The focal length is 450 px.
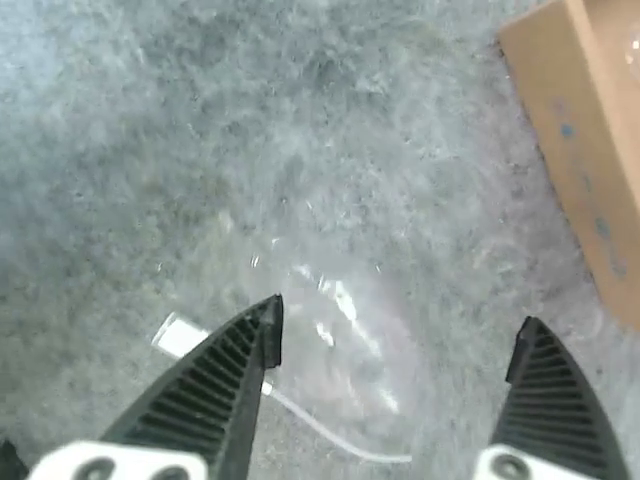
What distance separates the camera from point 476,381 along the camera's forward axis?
0.232 meters

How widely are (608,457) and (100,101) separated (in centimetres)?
20.6

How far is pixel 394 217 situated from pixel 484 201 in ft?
0.145

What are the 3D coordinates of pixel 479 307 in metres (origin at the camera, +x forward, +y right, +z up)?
(0.225, 0.075, -0.033)

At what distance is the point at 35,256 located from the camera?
0.199 meters

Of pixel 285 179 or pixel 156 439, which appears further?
pixel 285 179

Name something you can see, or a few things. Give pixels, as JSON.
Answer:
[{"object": "clear bottle", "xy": [335, 344]}]

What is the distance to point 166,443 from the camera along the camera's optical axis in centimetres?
8.1

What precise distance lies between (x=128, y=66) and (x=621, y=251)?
0.221 meters

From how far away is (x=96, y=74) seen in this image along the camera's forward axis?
7.39 inches

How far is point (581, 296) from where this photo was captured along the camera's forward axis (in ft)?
0.752

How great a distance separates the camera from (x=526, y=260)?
8.78 inches

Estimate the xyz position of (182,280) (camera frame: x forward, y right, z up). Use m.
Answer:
(0.208, -0.068, -0.018)

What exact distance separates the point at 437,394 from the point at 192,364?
0.537ft

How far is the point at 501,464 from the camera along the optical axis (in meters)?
0.075

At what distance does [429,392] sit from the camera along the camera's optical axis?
23.1 centimetres

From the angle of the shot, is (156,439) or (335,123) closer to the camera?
(156,439)

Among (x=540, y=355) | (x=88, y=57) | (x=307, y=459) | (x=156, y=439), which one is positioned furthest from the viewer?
(x=307, y=459)
